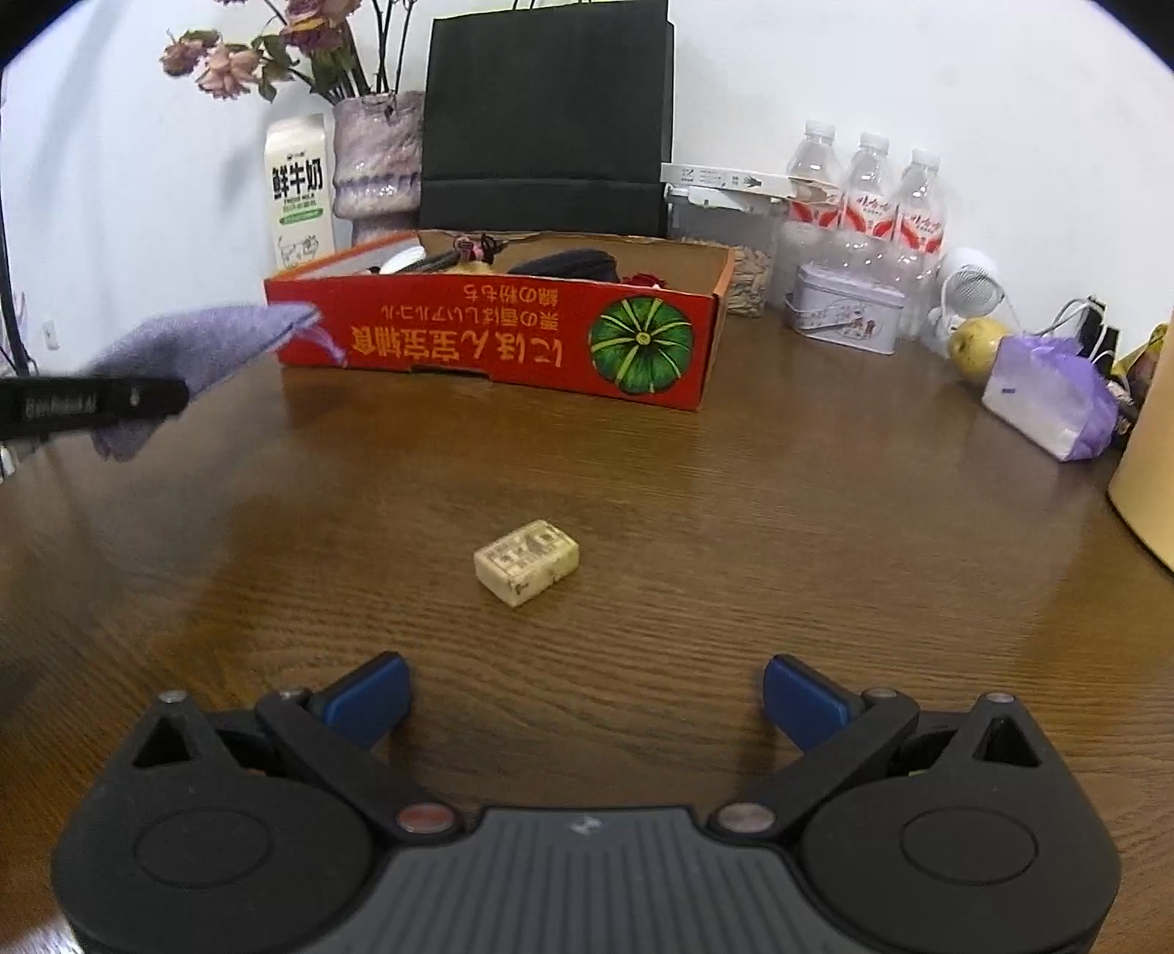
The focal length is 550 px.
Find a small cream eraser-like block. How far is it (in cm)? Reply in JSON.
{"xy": [527, 563], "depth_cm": 18.4}
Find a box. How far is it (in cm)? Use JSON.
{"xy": [498, 345], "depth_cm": 31.5}
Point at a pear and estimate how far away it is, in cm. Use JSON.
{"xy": [971, 345], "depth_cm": 38.5}
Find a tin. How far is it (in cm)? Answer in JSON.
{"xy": [844, 307], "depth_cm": 43.6}
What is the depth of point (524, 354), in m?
0.31
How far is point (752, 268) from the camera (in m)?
0.47
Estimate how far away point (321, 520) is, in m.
0.22
